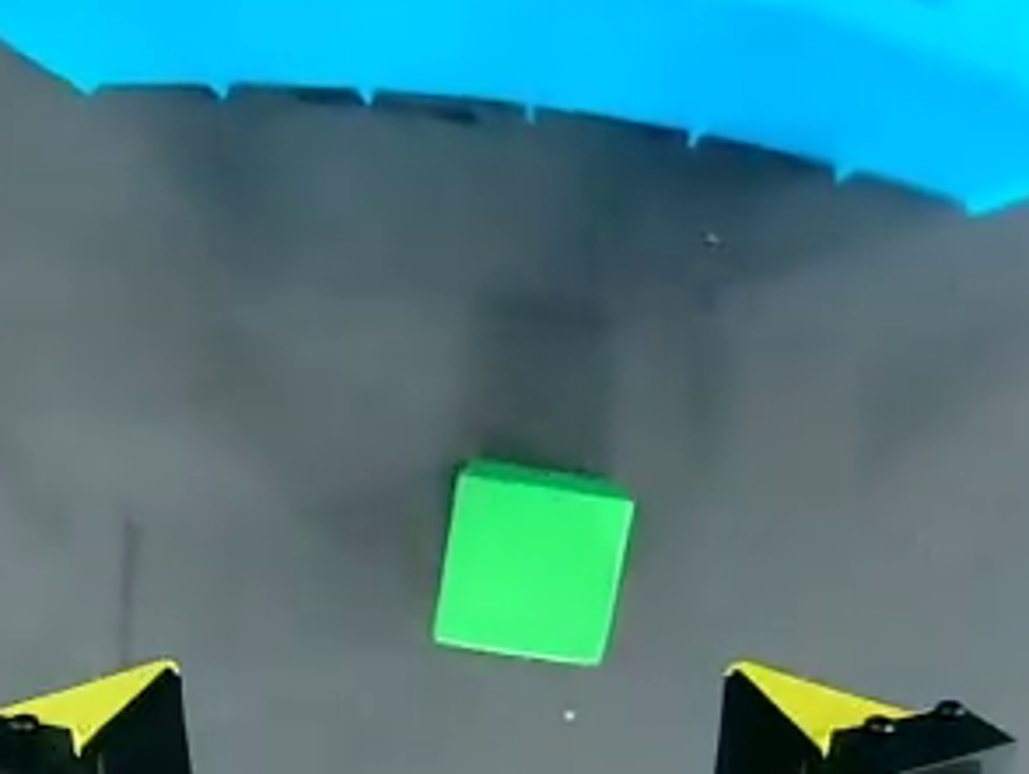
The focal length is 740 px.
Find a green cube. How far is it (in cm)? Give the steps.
Location: (537, 534)
Edges: (445, 549), (622, 577)
Span in the image = √((622 - 445)² + (577 - 549)²) = 179 px
Physical span ≈ 3.0 cm
Depth = focal length · physical span / span in the image = 740 · 3.0 / 179 = 12.4 cm
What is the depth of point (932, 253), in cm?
14.3
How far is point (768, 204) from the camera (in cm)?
14.5
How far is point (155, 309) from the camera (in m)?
0.15
